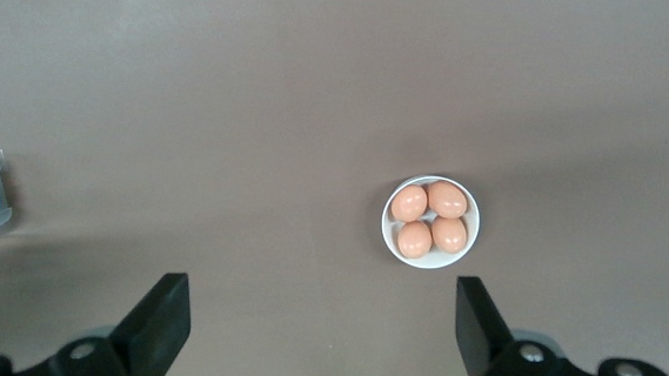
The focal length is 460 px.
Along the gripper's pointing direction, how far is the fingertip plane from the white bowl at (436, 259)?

About 38.1 cm.

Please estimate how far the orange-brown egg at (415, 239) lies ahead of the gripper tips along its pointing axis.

Around 37.0 cm to go.

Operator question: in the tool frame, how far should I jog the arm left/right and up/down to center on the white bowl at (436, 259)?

Move 11.3 cm to the right and 15.7 cm down.

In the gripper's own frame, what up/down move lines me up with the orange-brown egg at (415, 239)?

Shift 12.7 cm down.

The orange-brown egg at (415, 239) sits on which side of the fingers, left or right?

I'm going with right.

